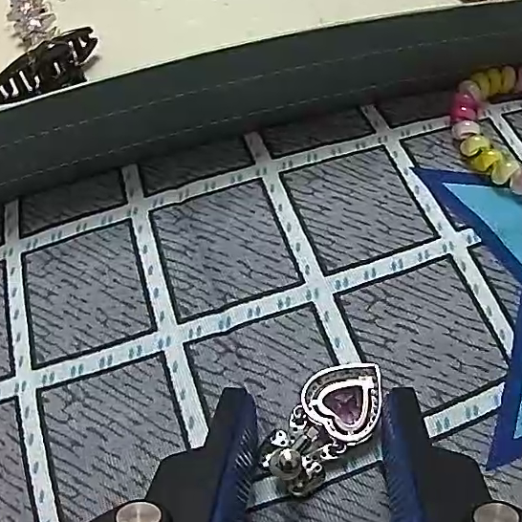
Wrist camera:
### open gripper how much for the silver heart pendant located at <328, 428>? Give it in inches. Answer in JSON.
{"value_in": 0.7}

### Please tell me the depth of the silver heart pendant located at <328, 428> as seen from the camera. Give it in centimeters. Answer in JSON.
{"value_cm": 12.4}

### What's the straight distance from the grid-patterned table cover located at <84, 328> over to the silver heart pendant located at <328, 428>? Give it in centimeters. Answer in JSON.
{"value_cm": 6.7}

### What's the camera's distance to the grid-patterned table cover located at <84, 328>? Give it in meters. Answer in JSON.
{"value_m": 0.141}

